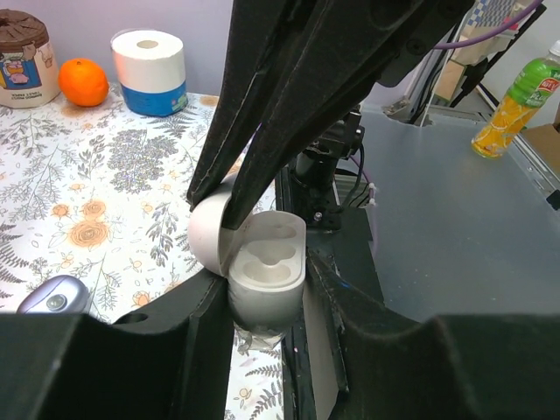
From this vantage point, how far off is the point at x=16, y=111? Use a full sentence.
Measured from the camera, the point at x=16, y=111 is 555 millimeters away.
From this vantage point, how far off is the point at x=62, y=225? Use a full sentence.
Measured from the camera, the point at x=62, y=225 is 420 millimeters away.
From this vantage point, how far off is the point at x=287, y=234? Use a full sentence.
Measured from the camera, the point at x=287, y=234 is 125 millimeters away.
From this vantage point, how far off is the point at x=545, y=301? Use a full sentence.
Measured from the camera, the point at x=545, y=301 is 466 millimeters away.
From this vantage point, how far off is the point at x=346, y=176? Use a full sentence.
Measured from the camera, the point at x=346, y=176 is 584 millimeters away.
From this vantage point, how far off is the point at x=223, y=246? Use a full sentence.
Measured from the camera, the point at x=223, y=246 is 108 millimeters away.
